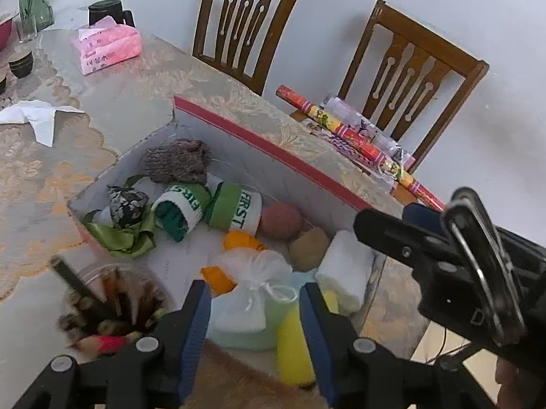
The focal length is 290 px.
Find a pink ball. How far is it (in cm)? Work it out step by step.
Pixel: (282, 218)
Edges: (260, 217), (302, 224)
Size in pixels = √((302 − 260)² + (224 − 217)²) = 43 px
Physical size ≈ 4.3 cm
Depth = focal length × physical size / size in pixels = 290 × 4.3 / 43 = 29.0 cm
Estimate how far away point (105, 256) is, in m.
0.235
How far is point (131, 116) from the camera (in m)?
0.407
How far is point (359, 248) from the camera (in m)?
0.264
